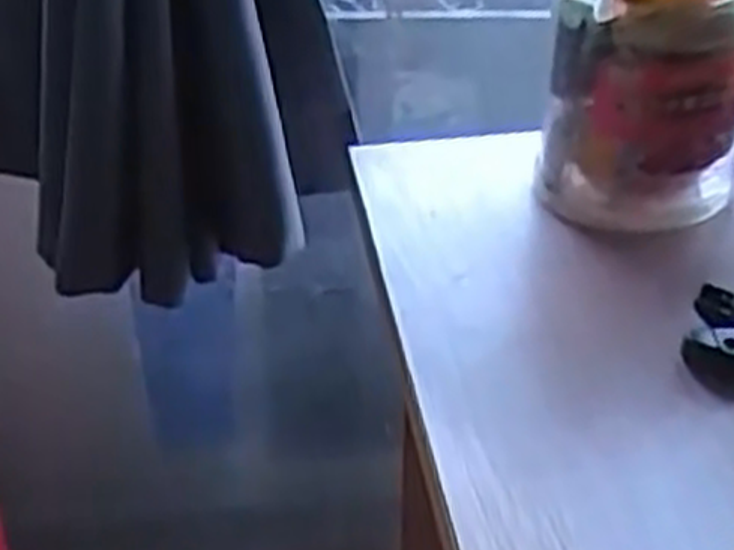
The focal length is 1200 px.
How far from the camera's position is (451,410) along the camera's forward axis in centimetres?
56.1

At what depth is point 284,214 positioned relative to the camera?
73.4 cm

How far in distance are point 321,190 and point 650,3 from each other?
1.114ft

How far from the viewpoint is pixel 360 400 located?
1.421 m

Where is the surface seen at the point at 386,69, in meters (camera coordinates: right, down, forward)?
(0.020, -0.210, 1.221)

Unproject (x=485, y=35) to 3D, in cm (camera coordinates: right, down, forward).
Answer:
(11.8, -24.0, 118.6)

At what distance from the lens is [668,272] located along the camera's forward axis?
629mm

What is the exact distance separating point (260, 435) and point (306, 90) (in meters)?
0.746

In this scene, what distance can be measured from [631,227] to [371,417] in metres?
0.808

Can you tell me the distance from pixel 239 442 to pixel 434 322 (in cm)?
89.3

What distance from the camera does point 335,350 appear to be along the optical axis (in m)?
1.385

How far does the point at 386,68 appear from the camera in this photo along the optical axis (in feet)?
4.000

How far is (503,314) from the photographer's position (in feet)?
1.995

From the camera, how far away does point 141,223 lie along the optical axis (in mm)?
739

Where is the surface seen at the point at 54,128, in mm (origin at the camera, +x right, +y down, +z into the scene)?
(-183, -87, 721)

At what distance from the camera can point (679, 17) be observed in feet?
1.936

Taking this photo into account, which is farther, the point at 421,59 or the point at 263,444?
the point at 263,444

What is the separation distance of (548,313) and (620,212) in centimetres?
8.8

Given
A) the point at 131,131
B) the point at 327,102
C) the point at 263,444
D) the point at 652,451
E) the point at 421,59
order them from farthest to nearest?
the point at 263,444
the point at 421,59
the point at 327,102
the point at 131,131
the point at 652,451

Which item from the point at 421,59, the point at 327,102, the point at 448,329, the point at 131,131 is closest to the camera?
the point at 448,329

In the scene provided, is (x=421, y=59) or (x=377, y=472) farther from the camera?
(x=377, y=472)

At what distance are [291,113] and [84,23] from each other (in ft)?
0.646

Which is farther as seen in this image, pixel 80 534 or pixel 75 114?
pixel 80 534
